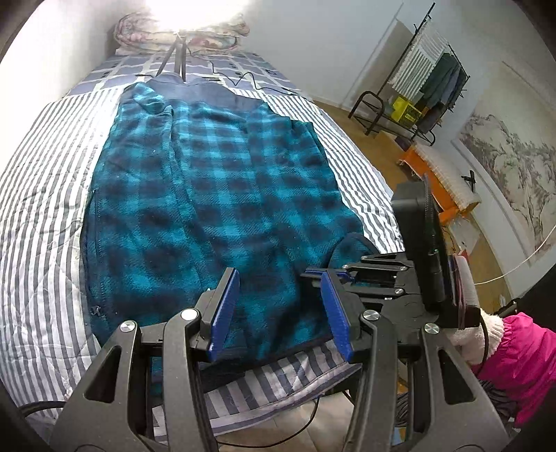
Question: depth of the point at (218,303)
Use inches.
Answer: 3.4 inches

Question: Compute the depth of the point at (283,265) in camera coordinates. Use inches.
Answer: 10.6 inches

Question: Quick one: depth of the point at (274,142) in inches?
Answer: 16.4 inches

Question: Say which is nearer to the lens: the point at (334,68) or the point at (304,226).
Answer: The point at (304,226)

Question: How far back from the lens is the point at (327,355) in inches?
Answer: 8.5 inches

Question: Compute the depth of the point at (397,147) in camera coordinates. Use inches.
Answer: 70.8 inches

Question: Distance from the point at (218,303) to the point at (283,265) in inches?
Answer: 7.3 inches

